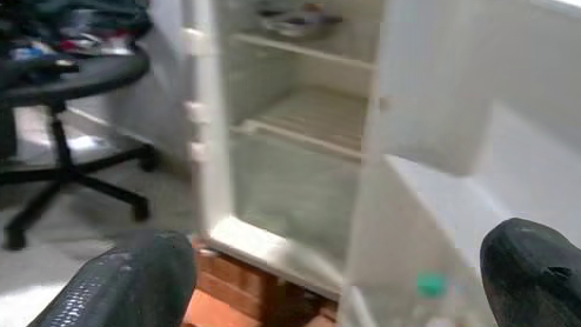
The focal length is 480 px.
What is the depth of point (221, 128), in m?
0.893
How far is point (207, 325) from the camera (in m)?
1.013
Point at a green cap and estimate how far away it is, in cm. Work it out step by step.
Pixel: (431, 282)
Endpoints: (416, 285), (446, 285)
Size in the image = 446 − 416 = 30 px
True size ≈ 3.5 cm
Depth = focal length × true size / size in the image = 480 × 3.5 / 30 = 56.0 cm
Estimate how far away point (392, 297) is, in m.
0.641
